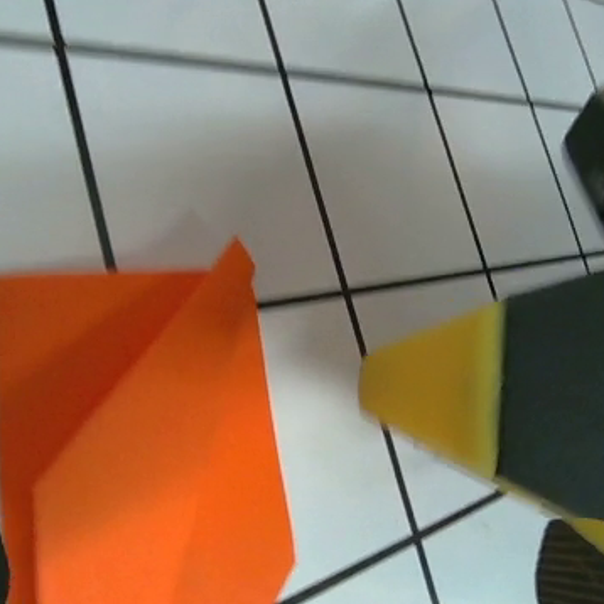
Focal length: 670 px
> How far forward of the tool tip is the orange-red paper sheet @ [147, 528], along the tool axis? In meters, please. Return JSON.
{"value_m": 0.078}
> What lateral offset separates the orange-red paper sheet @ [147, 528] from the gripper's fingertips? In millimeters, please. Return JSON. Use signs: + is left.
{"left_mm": 36}
